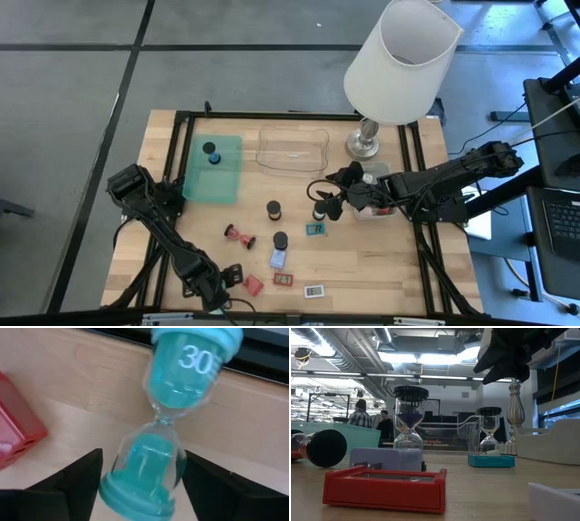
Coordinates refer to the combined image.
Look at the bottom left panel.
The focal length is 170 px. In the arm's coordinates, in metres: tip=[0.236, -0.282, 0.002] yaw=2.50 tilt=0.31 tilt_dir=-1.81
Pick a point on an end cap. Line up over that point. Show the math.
End cap: at (133, 497)
Where the gripper would land: (140, 456)
Offset right in the picture ~ -0.002 m
Offset up in the picture ~ -0.013 m
Picture right, in the arm's axes = (cos(yaw), sin(yaw)) = (cos(2.50), sin(2.50)) = (-0.801, 0.598)
Picture up, in the arm's axes = (-sin(yaw), cos(yaw)) = (-0.598, -0.801)
Move = offset right * picture right + offset up * picture up = -0.002 * (-0.801, 0.598) + (-0.013) * (-0.598, -0.801) = (0.009, 0.009) m
New position = tip + move = (0.236, -0.282) + (0.009, 0.009) = (0.245, -0.273) m
Distance to move = sqrt(0.009**2 + 0.009**2) = 0.013 m
Already lined up (within 0.02 m)? 0.013 < 0.02, so yes
